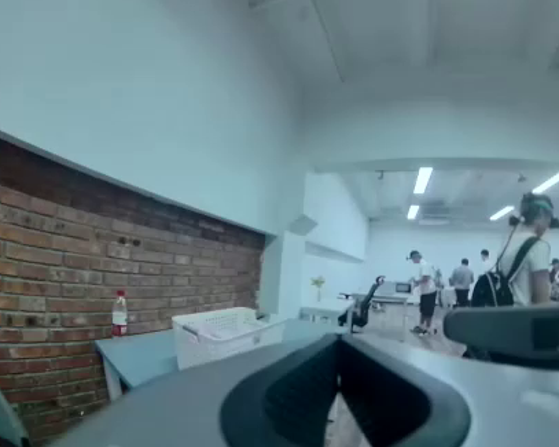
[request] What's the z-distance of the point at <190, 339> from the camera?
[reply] approximately 0.583 metres
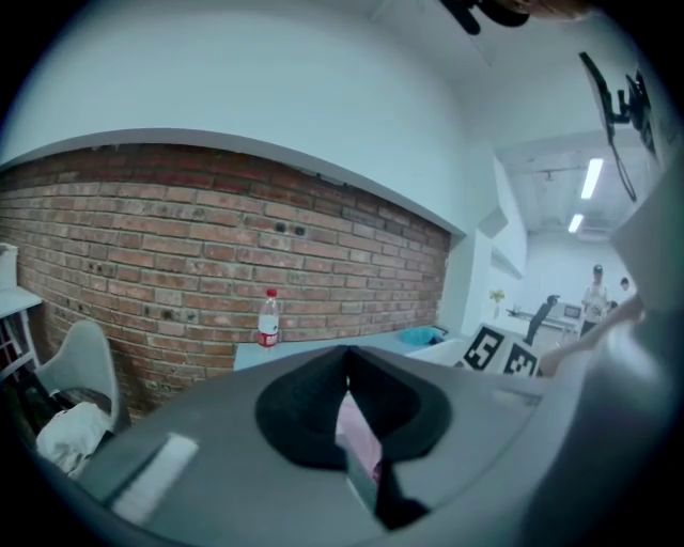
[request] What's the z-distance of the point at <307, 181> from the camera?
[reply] approximately 0.576 metres
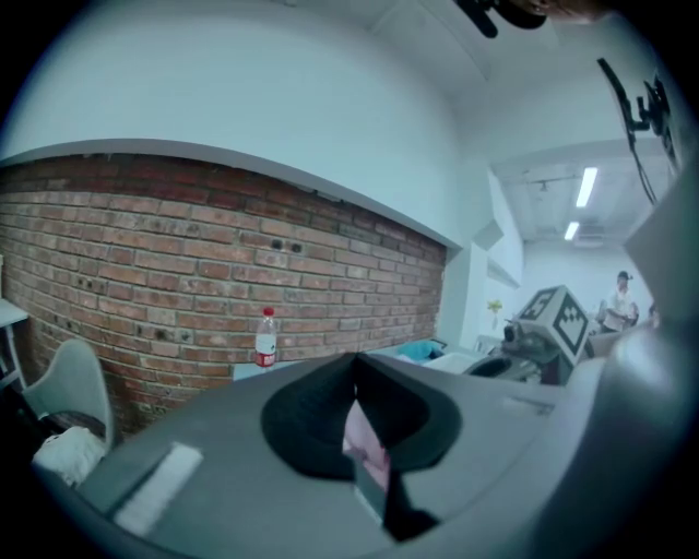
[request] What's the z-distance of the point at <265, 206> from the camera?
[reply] approximately 0.523 metres
